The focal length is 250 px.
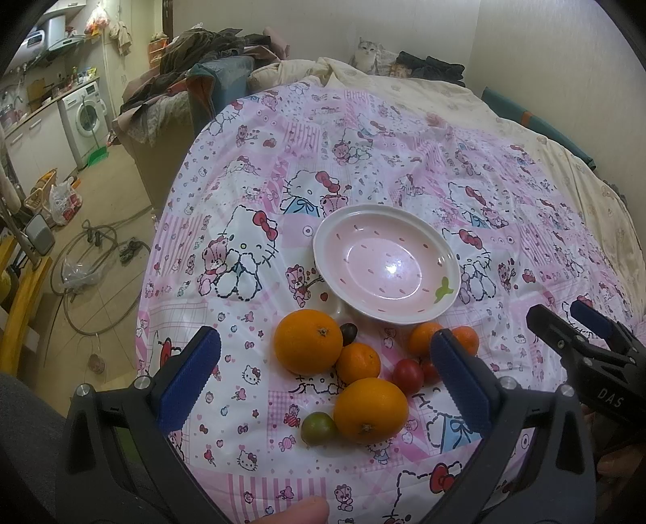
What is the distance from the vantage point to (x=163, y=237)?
317 millimetres

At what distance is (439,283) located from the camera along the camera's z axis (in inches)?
11.89

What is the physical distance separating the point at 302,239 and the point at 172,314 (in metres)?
0.187

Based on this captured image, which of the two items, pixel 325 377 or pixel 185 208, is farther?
pixel 185 208

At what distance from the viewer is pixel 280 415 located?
0.606 ft

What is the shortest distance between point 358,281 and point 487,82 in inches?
69.22

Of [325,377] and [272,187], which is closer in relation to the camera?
[325,377]

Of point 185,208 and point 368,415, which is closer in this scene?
point 368,415

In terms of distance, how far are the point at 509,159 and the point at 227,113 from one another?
2.819ft

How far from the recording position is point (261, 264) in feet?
0.910

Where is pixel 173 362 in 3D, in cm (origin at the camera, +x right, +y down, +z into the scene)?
(-5.5, 3.7, 7.2)

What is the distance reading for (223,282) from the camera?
10.05 inches

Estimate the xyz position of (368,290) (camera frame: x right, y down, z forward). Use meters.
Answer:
(0.053, 0.039, 0.296)

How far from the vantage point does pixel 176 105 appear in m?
0.526

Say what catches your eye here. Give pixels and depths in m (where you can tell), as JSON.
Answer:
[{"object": "washing machine", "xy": [84, 121]}, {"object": "green tomato", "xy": [318, 428], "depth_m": 0.168}, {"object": "empty pink plate", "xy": [386, 266], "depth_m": 0.326}, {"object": "dark grape", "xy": [348, 331], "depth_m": 0.242}]

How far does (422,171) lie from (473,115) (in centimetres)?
82.9

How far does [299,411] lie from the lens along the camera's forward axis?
19.1 centimetres

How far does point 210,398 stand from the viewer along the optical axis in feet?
0.582
